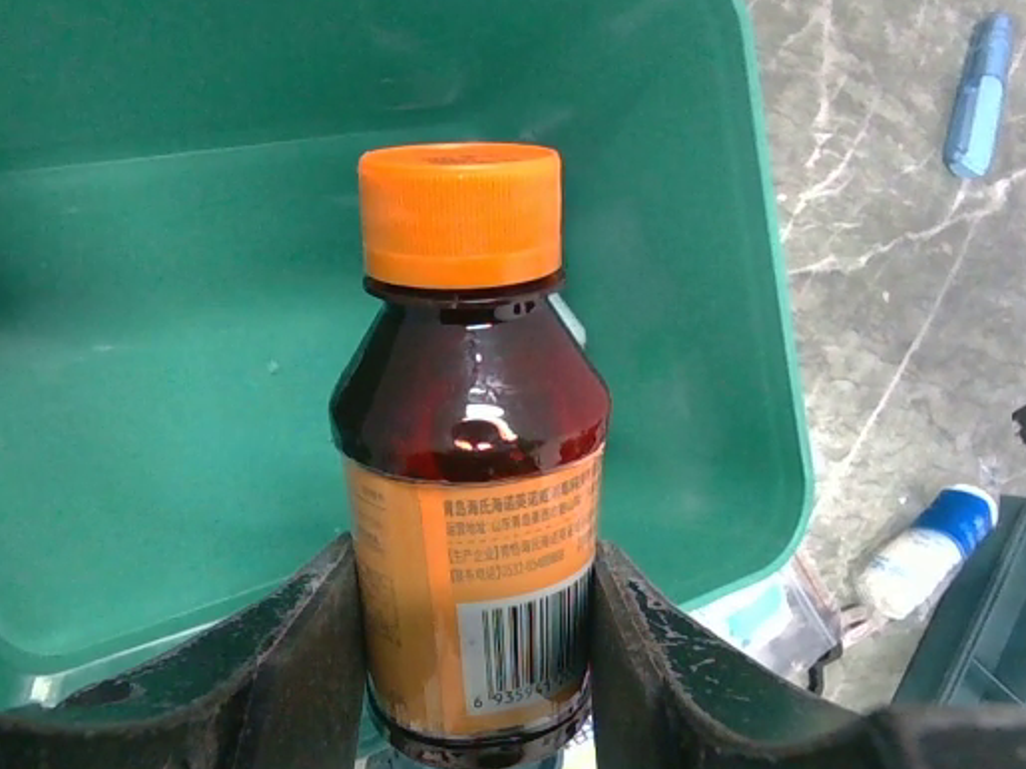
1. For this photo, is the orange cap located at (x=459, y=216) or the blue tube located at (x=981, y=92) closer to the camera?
orange cap
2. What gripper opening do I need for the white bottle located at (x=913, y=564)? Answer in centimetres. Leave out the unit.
2.9
